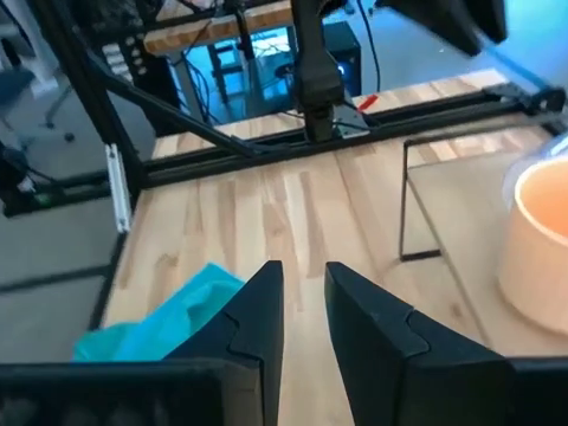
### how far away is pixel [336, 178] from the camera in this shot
About 662 mm from the camera.

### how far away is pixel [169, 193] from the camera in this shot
About 716 mm from the camera.

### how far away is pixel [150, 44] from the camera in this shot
About 1544 mm from the camera.

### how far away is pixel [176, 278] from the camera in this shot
About 555 mm from the camera.

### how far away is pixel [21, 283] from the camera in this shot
About 1855 mm from the camera.

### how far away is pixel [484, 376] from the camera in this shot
About 44 mm from the camera.

